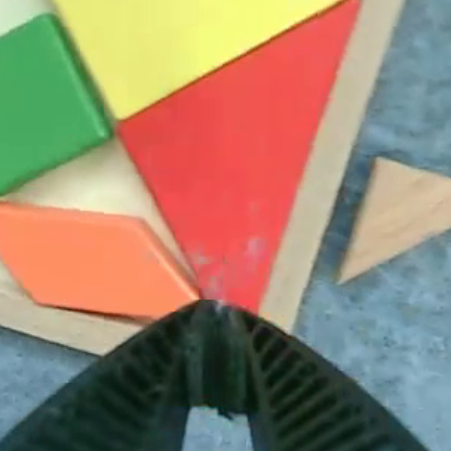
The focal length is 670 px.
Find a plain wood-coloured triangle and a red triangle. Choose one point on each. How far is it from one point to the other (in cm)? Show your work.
Plain wood-coloured triangle: at (410, 209), depth ≈ 16.9 cm
Red triangle: at (235, 168), depth ≈ 16.9 cm
Offset in the image plane ≈ 4.5 cm
Depth offset = 16.9 - 16.9 = 0.0 cm
Distance = √(offset in the image plane² + depth offset²) = √(4.5² + 0.0²) = 4.5 cm
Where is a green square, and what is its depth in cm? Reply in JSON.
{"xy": [20, 103], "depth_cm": 16.8}
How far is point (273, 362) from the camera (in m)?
0.110
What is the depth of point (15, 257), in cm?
17.7
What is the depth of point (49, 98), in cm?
16.7
